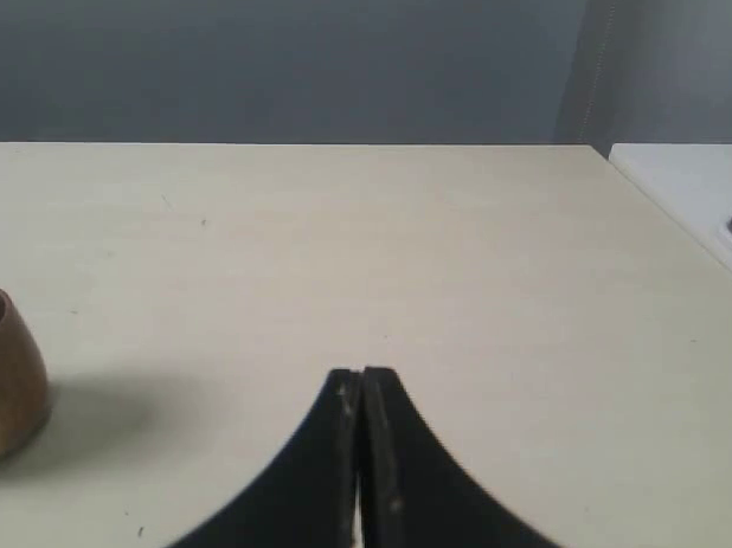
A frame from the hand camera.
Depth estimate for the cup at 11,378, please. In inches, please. About 11.4 inches
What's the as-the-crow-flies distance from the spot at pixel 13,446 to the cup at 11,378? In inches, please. About 1.7 inches
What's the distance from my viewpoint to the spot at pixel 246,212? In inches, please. About 21.3 inches
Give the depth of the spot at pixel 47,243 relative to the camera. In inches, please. About 19.1 inches
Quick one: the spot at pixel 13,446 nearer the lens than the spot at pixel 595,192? Yes
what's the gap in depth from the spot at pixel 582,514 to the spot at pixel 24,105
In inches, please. About 21.0 inches
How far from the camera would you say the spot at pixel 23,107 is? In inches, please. About 33.0 inches
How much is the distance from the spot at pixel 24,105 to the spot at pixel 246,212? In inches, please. About 20.2 inches
